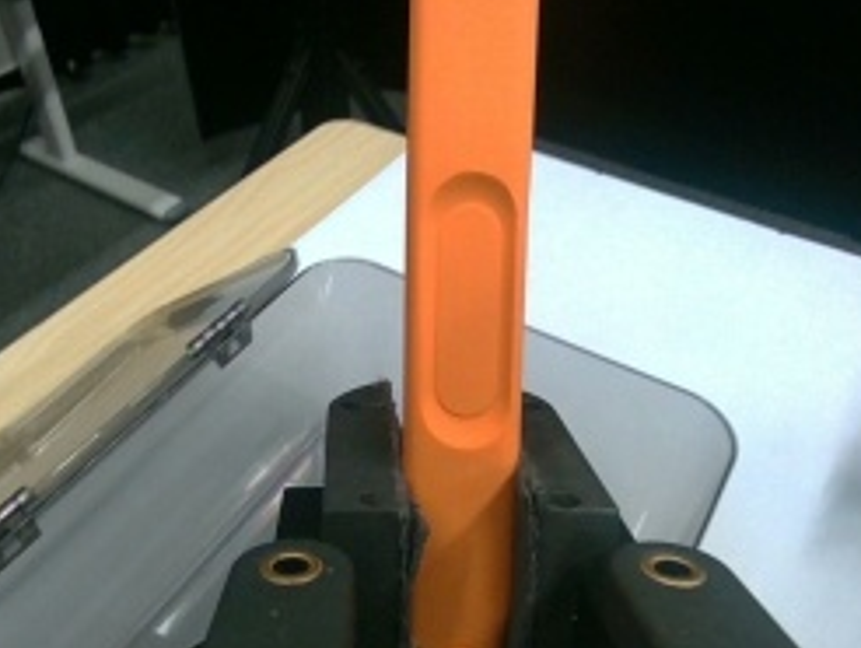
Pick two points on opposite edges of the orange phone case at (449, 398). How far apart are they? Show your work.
Actual size ≈ 1.2 cm
Edges: (408, 397), (520, 401)
Size in pixels = √((520 − 408)² + (401 − 397)²) = 112 px
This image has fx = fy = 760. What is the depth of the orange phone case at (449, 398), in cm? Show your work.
Depth = focal length × actual size ÷ size in pixels = 760 × 1.2 ÷ 112 = 8.1 cm
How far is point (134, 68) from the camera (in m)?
2.241
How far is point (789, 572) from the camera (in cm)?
32.4
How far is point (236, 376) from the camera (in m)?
0.298
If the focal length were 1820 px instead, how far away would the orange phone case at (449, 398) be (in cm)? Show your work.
Depth = focal length × actual size ÷ size in pixels = 1820 × 1.2 ÷ 112 = 19.5 cm
